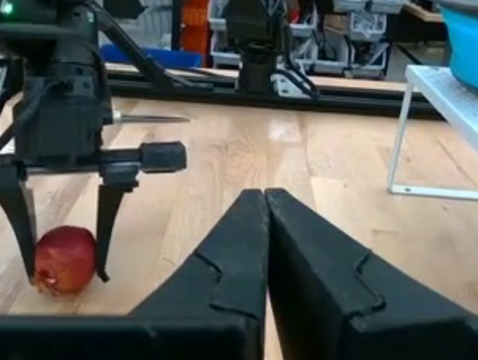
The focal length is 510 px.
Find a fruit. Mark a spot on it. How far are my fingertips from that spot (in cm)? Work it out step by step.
Where the fingertips would meet: at (260, 208), depth ≈ 10.9 cm
Fruit: at (67, 246), depth ≈ 36.5 cm
Ahead = object depth − fingertip depth = 36.5 − 10.9 = 25.6 cm
Right of the fingertips ≈ -11.4 cm
Down from the fingertips ≈ 7.1 cm
Straight-line distance = √(ahead² + right² + down²) = √(25.6² + (-11.4)² + 7.1²) = 28.9 cm
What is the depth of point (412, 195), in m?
0.533
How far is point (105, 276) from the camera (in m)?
0.382
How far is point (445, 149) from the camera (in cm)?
65.2
